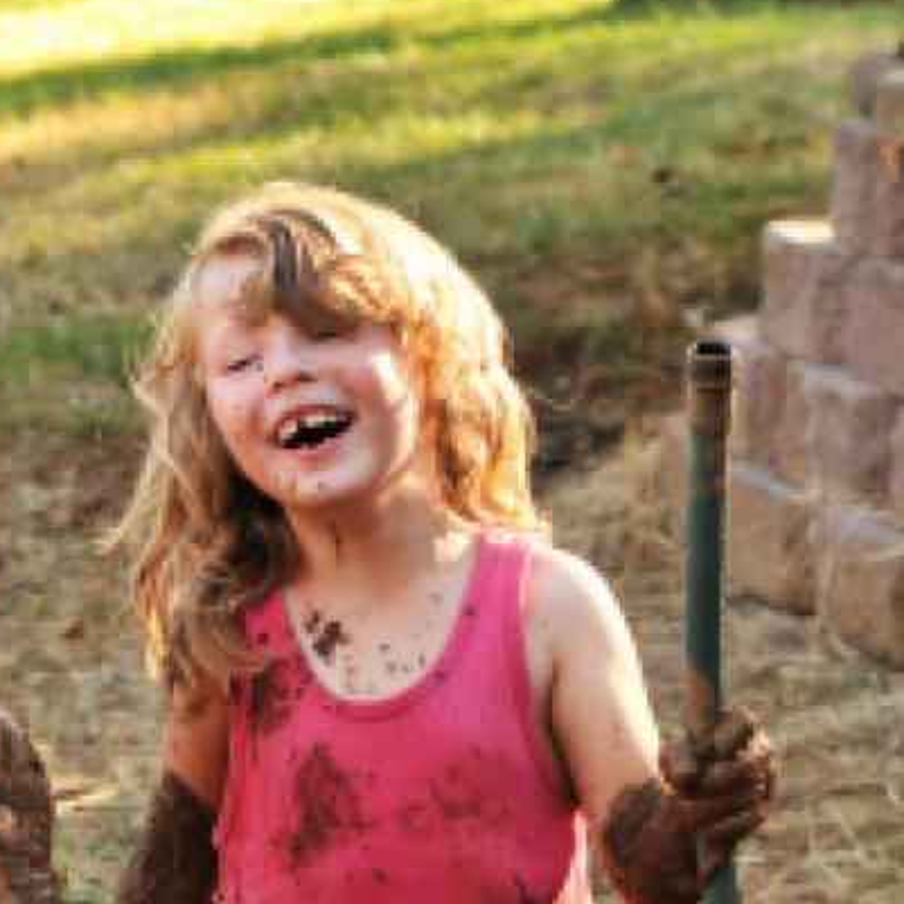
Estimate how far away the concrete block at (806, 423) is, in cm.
897.5
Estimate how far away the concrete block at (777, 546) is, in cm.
901.0
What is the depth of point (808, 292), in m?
8.924
